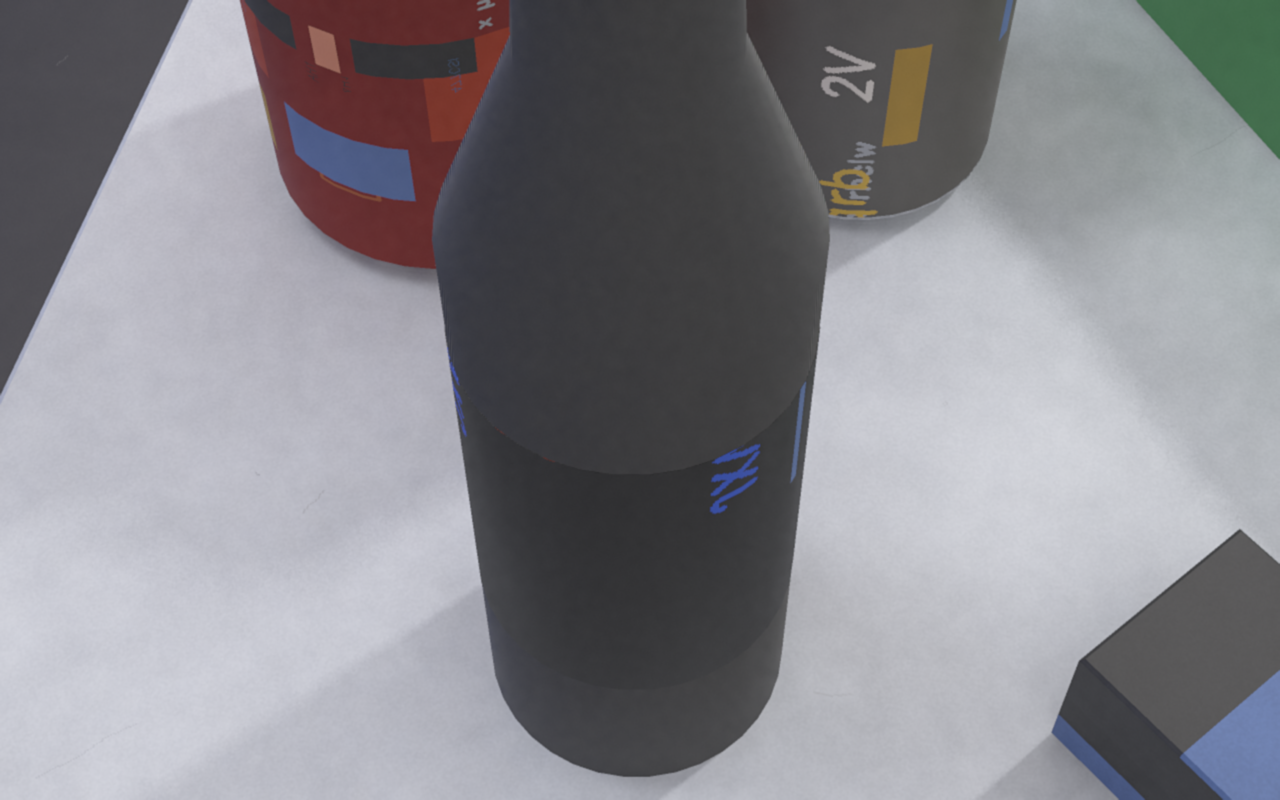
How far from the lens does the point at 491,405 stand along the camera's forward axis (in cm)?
31.3

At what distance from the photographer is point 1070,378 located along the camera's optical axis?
461 millimetres

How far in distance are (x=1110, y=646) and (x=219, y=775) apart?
0.577 feet

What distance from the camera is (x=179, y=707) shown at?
0.418 meters

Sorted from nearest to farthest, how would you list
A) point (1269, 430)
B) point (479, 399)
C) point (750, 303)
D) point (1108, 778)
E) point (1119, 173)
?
point (750, 303) < point (479, 399) < point (1108, 778) < point (1269, 430) < point (1119, 173)

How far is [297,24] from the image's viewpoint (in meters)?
0.415

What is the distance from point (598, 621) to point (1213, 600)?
0.401ft

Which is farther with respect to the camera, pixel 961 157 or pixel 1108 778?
pixel 961 157

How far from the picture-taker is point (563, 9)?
254mm

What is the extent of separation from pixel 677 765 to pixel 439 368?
0.111 meters

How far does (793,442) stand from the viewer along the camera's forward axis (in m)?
0.334

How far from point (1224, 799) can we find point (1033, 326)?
0.134 metres

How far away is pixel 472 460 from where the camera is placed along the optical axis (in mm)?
340

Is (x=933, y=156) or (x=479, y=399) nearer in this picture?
(x=479, y=399)

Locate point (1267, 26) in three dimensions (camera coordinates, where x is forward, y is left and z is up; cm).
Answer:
(47.8, -14.6, 8.7)

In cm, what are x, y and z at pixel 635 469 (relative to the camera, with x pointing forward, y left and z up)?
(31.2, 0.1, -1.1)

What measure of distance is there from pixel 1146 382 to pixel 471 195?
0.219 m

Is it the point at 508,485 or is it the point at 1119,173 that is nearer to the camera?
the point at 508,485

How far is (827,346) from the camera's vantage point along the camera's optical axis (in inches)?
18.37

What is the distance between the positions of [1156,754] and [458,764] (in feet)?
0.444

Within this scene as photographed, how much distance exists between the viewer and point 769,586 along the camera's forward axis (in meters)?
0.368

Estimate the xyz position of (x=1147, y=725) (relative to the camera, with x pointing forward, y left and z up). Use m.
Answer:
(0.379, -0.093, -0.060)

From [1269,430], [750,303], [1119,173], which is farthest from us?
[1119,173]
